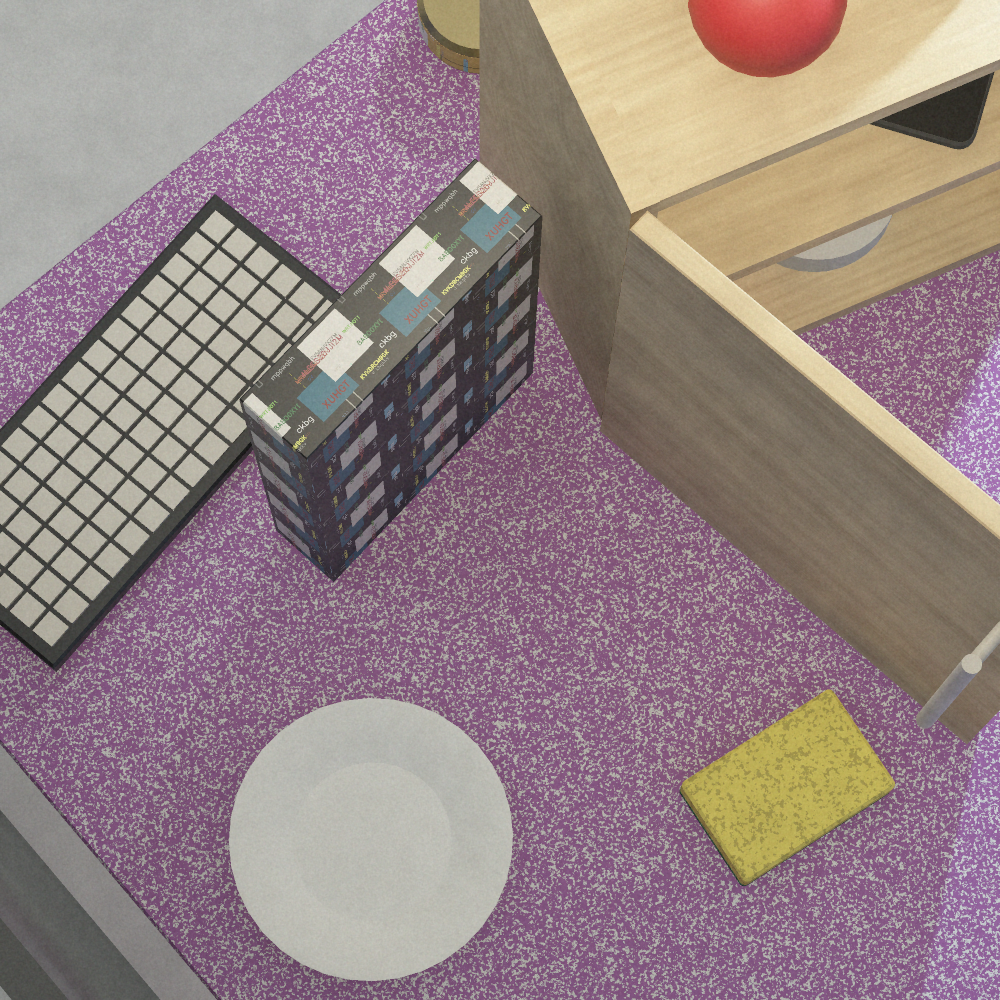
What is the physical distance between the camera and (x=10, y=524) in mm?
1791

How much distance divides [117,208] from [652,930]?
3.825 ft

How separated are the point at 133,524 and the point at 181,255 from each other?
182 millimetres

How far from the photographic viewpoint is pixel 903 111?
1.664 meters

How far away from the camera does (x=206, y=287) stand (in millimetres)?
1831

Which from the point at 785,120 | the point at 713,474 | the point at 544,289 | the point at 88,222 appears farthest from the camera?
the point at 88,222

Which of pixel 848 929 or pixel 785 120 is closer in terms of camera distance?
pixel 785 120

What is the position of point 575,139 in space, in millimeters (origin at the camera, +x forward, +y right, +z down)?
(1527, 40, -193)

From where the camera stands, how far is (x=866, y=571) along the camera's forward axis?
163.6 cm

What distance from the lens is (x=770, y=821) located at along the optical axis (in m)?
1.738

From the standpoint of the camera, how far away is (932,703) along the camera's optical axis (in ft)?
5.294

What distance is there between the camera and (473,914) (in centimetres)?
173.1

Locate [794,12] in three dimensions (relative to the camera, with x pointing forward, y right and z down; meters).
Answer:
(1.420, 0.147, -0.243)

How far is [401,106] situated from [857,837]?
1.843 feet

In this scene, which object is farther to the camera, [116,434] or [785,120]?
[116,434]

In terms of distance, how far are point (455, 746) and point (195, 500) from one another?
22.8 cm

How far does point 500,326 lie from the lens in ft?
5.464
